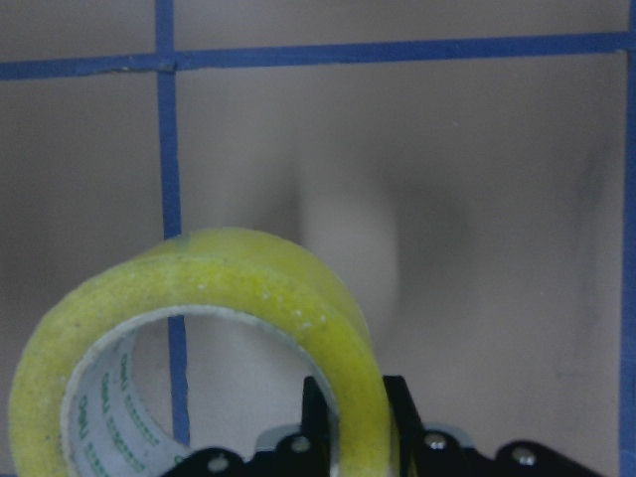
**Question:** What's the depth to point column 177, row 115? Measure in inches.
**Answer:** 10 in

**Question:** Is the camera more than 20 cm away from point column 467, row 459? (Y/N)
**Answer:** N

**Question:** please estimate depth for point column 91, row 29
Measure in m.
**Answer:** 0.25 m

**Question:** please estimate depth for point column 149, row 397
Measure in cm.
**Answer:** 26 cm

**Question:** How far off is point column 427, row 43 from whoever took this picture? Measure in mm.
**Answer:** 234 mm

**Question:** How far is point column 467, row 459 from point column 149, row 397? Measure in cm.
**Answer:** 20 cm

